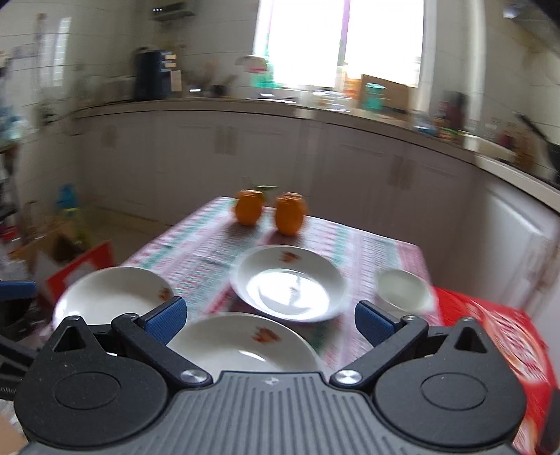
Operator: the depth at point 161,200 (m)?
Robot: 1.44 m.
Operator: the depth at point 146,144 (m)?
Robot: 1.31 m.
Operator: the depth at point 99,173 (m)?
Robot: 1.47 m.
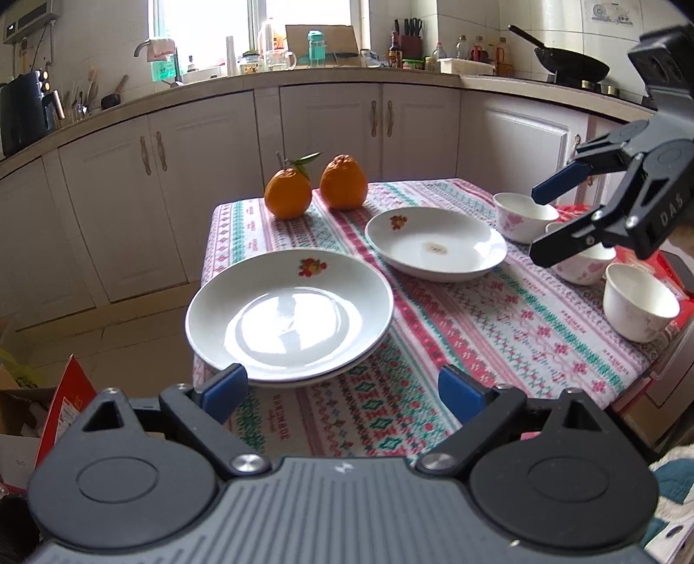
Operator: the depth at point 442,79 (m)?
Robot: 1.03 m.
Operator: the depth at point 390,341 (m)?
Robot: 0.29 m.
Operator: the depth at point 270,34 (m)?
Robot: 1.11 m.
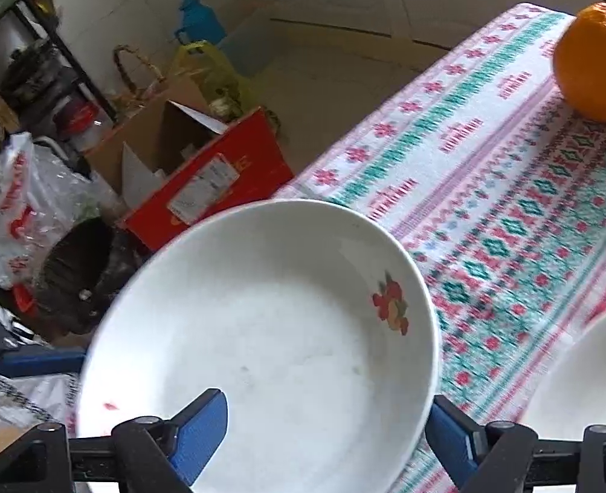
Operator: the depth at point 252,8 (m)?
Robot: 1.59 m.
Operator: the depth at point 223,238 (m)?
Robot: 0.24 m.
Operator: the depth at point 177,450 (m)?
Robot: 0.09 m.
